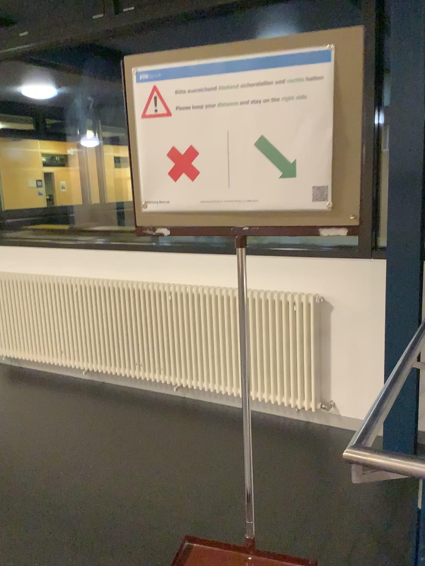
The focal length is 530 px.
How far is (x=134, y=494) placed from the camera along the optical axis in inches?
104

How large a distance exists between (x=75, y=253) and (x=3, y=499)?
2015 mm

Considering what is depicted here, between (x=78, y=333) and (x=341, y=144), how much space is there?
138 inches

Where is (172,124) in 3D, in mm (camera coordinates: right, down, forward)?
(-85, -334, 1114)

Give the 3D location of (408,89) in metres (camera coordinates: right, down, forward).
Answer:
(0.96, -0.95, 2.59)

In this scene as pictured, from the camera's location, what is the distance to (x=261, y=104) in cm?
104

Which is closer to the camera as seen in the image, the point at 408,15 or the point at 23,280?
the point at 408,15

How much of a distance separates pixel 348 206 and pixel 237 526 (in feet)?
6.10

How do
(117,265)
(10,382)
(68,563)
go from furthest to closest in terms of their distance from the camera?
(10,382)
(117,265)
(68,563)

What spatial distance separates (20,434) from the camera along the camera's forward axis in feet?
10.9

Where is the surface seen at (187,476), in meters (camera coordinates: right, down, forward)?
(-0.13, 1.02, 2.79)

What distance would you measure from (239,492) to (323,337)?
110 centimetres

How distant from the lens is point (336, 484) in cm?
266

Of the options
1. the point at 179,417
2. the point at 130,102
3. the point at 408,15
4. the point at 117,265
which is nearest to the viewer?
the point at 130,102

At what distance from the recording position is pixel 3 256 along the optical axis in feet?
14.9

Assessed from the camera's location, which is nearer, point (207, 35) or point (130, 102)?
point (130, 102)

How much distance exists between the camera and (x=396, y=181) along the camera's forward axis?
8.70ft

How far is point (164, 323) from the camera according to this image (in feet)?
12.3

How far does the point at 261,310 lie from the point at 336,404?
2.47ft

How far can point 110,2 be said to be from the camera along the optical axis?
140 inches

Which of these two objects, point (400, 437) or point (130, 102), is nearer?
point (130, 102)

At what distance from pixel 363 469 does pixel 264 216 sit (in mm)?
586

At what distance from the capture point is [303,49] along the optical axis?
3.30 ft
